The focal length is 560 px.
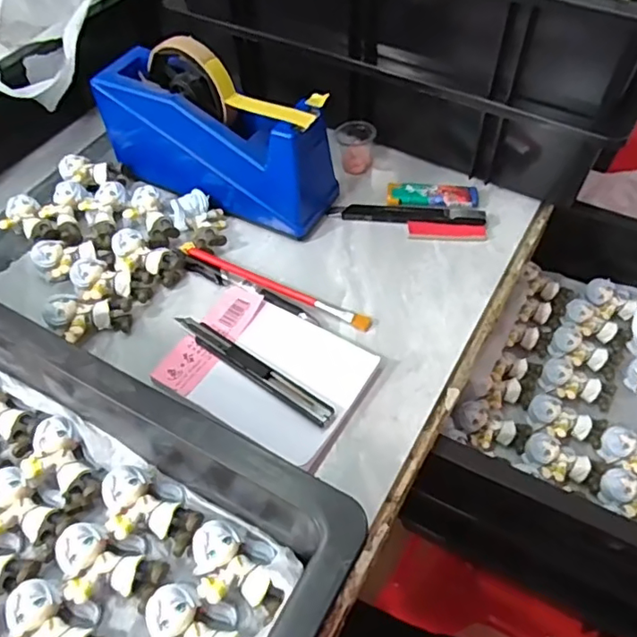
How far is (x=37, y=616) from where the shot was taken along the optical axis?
0.29 metres

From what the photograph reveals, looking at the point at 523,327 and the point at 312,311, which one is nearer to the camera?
the point at 312,311

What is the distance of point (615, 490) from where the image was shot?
449mm

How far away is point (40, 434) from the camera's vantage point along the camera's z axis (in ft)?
1.13

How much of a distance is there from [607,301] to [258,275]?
0.36 metres

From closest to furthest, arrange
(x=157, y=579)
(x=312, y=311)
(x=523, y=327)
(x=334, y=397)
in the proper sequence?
(x=157, y=579), (x=334, y=397), (x=312, y=311), (x=523, y=327)

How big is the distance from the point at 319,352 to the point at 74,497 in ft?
0.59

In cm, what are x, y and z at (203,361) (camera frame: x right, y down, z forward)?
(-8.1, 3.1, 39.8)

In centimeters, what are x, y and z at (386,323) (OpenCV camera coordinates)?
(5.1, 0.4, 42.5)

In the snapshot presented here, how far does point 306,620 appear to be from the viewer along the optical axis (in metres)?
0.23

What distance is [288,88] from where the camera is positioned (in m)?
0.59

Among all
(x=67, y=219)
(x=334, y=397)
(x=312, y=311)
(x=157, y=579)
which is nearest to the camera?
(x=157, y=579)

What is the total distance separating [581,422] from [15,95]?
1.816 ft

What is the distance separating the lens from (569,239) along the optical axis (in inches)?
23.40

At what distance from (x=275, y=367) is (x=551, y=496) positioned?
20.8 cm

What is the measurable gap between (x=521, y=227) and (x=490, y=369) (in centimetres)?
13.1

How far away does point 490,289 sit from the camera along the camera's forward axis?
442 mm

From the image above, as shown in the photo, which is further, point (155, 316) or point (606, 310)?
point (606, 310)

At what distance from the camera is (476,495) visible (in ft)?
1.48

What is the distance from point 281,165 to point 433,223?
141 mm

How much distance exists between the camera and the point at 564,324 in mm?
553

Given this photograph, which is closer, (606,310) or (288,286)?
(288,286)

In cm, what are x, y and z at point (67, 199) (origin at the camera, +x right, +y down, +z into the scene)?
(-21.6, -10.3, 48.4)
